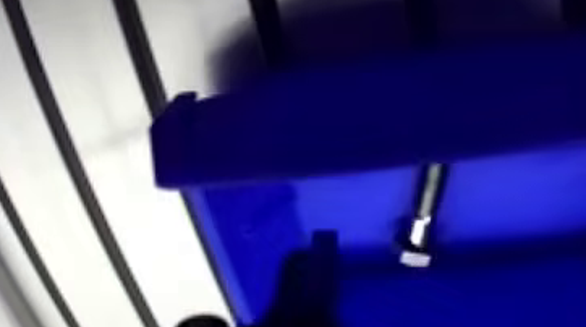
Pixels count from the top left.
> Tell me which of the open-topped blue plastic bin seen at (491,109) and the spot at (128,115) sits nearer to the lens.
The open-topped blue plastic bin seen at (491,109)
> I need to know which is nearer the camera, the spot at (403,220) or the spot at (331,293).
The spot at (331,293)
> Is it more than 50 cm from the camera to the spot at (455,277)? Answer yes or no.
No
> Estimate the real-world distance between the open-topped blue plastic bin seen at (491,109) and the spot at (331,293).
~5.9 cm
